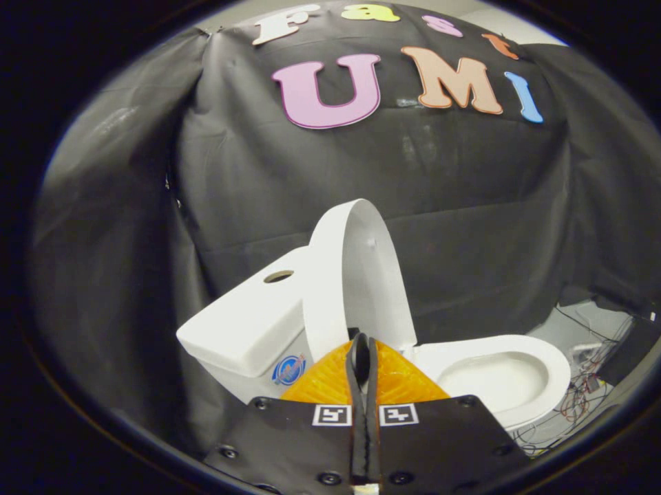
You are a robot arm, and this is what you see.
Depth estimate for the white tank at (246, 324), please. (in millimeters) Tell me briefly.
From where the picture was taken, the white tank at (246, 324) is about 198mm away.
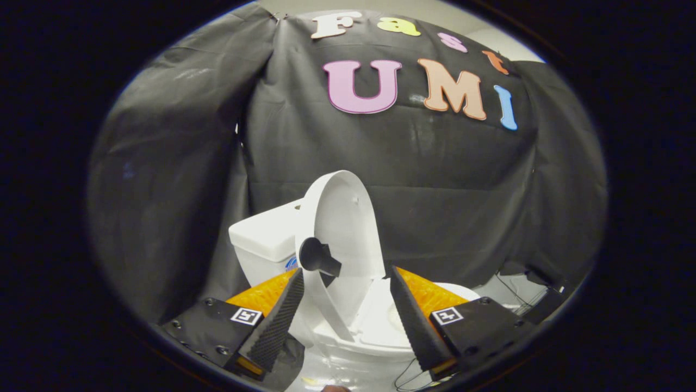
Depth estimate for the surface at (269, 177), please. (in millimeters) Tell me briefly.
From where the picture was taken, the surface at (269, 177) is about 655mm away.
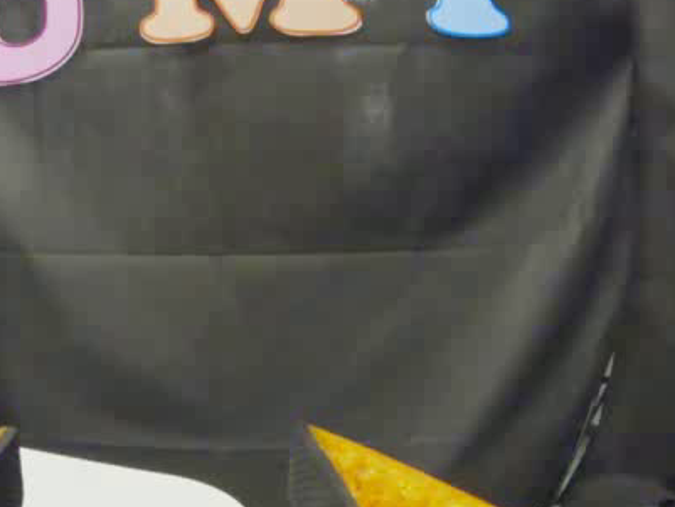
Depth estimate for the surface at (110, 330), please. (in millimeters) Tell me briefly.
From where the picture was taken, the surface at (110, 330) is about 818mm away.
